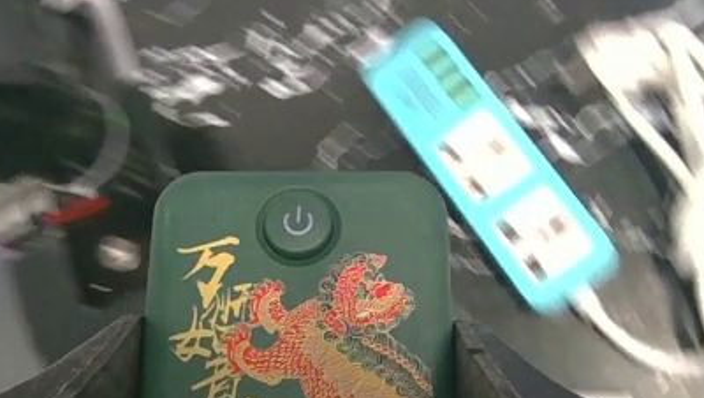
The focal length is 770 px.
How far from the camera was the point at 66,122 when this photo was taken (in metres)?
0.378

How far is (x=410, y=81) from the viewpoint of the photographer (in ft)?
1.324

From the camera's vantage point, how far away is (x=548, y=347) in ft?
1.250

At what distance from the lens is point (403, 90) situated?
15.88 inches

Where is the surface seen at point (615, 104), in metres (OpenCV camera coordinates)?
(0.132, -0.047, 0.389)

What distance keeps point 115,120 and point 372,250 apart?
0.346 m

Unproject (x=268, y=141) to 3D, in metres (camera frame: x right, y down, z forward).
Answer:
(-0.049, -0.033, 0.450)

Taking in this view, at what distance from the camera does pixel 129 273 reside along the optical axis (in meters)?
0.448

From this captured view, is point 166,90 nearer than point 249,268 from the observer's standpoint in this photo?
No

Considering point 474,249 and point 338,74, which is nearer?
point 474,249

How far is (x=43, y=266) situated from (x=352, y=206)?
0.383 metres

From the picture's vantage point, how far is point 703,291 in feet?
1.093

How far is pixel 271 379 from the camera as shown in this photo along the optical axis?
0.427 feet

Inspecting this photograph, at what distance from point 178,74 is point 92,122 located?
91 mm

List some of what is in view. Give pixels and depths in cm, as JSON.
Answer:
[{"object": "plug", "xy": [634, 50], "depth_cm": 37.2}]

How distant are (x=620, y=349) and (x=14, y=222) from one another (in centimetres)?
33.8

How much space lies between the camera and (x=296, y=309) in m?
0.135

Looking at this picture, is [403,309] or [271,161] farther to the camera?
[271,161]
